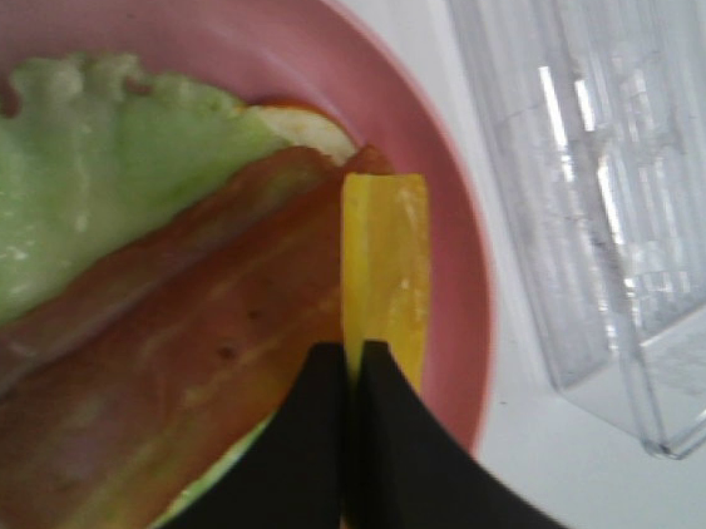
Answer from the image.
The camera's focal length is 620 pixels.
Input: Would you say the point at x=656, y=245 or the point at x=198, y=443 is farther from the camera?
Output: the point at x=656, y=245
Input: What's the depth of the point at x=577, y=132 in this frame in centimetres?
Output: around 25.4 centimetres
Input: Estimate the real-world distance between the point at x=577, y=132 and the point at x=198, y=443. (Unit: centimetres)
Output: around 19.1 centimetres
